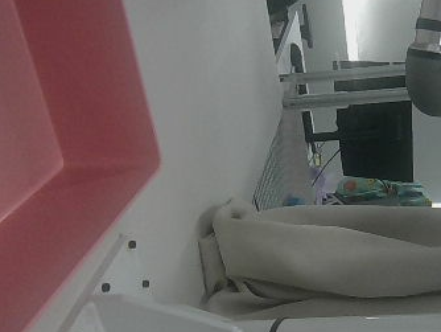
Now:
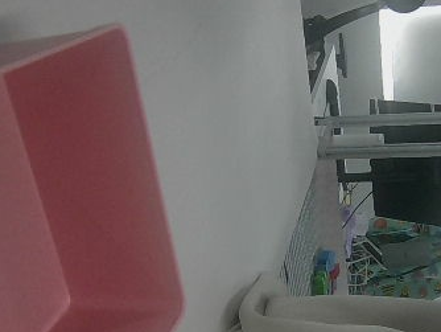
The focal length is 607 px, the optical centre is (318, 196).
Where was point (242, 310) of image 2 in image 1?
[215, 220]
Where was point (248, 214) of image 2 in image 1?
[217, 141]
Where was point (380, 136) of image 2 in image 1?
[344, 94]
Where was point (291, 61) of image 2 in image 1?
[252, 10]
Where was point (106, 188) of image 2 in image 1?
[89, 55]
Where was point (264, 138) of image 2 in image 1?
[229, 75]
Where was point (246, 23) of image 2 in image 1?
out of view
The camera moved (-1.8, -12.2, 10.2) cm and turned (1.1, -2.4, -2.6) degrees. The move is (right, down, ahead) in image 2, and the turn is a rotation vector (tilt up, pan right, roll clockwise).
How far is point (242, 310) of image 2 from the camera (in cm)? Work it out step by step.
Same point in image 1: (215, 220)
Lens distortion: small
Corrected for the turn = (215, 220) rotated by (-1.1, 2.4, 2.6) degrees = (240, 227)
Parallax in y = 227 - 310 = -83 px
Pixels from centre = 227 - 196 = 31 px
Depth = (focal length · move down - pixels from centre · move ahead) / parallax = (607 · (-12.2) - 31 · 10.2) / (-83) = (-7405.4 - 316.2) / (-83) = -7721.6 / (-83) = 93.0 cm
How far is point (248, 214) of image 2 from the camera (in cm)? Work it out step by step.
Same point in image 1: (217, 141)
Lens distortion: small
Corrected for the turn = (217, 141) rotated by (-1.1, 2.4, 2.6) degrees = (245, 149)
Parallax in y = 149 - 214 = -65 px
Pixels from centre = 149 - 196 = -47 px
Depth = (focal length · move down - pixels from centre · move ahead) / parallax = (607 · (-12.2) - (-47) · 10.2) / (-65) = (-7405.4 - (-479.4)) / (-65) = -6926 / (-65) = 106.6 cm
